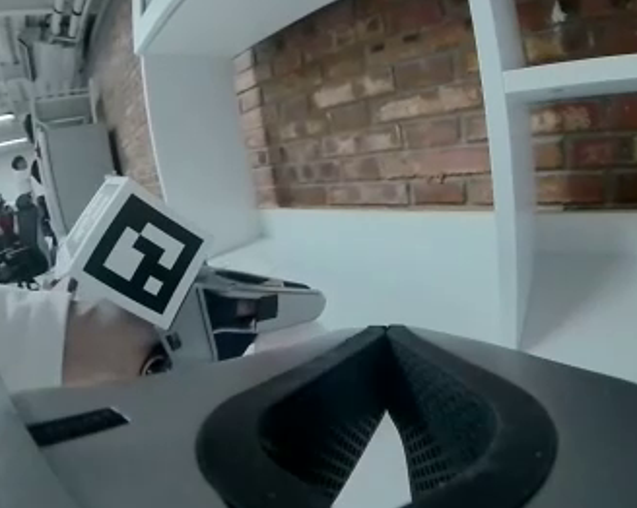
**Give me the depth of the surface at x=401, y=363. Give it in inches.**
4.0 inches

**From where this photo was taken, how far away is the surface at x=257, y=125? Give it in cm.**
82.0 centimetres

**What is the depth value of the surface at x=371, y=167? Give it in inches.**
23.7 inches

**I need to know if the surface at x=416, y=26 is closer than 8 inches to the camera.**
no

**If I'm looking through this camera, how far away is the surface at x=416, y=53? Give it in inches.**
16.8 inches

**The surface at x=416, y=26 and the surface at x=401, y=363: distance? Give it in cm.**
55.3 centimetres

